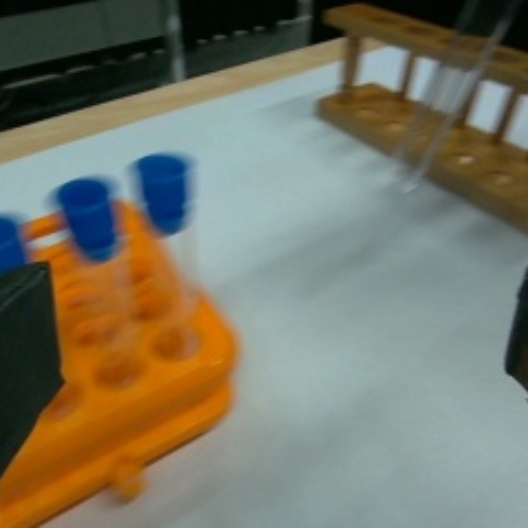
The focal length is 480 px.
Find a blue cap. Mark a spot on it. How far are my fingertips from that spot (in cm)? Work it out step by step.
Where the fingertips would meet: at (278, 296), depth: about 11.4 cm
Blue cap: at (84, 194), depth: about 12.4 cm
Forward = object depth - fingertip depth = 12.4 - 11.4 = 1.0 cm
Right of the fingertips: about -4.9 cm
Down from the fingertips: about -2.6 cm
Total distance = sqrt(forward^2 + right^2 + down^2) = sqrt(1.0^2 + (-4.9)^2 + (-2.6)^2) = 5.6 cm
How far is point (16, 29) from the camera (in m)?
1.479
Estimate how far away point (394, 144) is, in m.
0.354
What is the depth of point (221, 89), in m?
0.511
